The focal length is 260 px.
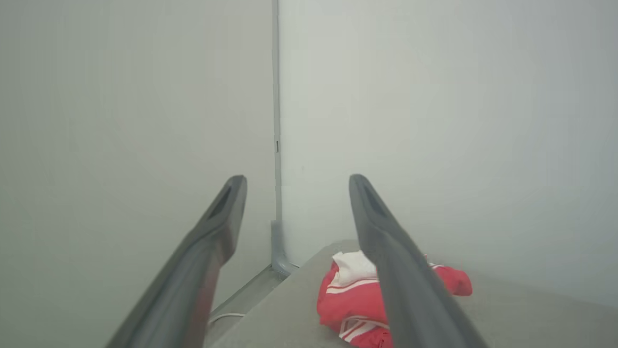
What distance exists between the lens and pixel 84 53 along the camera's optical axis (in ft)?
1.314

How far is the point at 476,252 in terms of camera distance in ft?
2.097

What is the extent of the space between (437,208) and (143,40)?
0.760 metres

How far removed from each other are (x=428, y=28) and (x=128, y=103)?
2.169 ft

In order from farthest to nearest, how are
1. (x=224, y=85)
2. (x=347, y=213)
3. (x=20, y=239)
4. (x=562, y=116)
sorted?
(x=347, y=213) → (x=224, y=85) → (x=562, y=116) → (x=20, y=239)

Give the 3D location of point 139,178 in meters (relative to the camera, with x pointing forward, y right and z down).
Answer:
(0.516, -0.345, 0.009)

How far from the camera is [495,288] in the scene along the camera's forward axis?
0.409 meters

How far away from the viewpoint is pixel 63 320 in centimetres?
43.6

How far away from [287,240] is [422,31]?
0.802 metres

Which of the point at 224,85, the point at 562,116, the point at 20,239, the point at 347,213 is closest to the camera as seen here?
the point at 20,239

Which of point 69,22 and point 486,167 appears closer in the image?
point 69,22

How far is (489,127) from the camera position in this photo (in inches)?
22.28

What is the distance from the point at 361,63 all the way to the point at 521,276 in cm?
65.1

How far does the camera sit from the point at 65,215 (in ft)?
1.371

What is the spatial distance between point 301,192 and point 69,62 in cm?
67.3

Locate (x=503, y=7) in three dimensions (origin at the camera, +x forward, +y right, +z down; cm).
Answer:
(50.0, 39.8, -34.1)

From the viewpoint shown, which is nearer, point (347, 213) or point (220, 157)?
point (220, 157)

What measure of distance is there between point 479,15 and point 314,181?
1.981ft

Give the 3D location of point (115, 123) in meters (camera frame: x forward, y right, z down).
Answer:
(0.459, -0.356, -0.092)

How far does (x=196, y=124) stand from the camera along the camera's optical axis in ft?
2.024

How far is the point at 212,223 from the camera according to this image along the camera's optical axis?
8.1 cm

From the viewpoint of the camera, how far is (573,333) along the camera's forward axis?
1.027 ft

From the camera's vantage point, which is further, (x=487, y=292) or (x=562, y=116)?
(x=562, y=116)
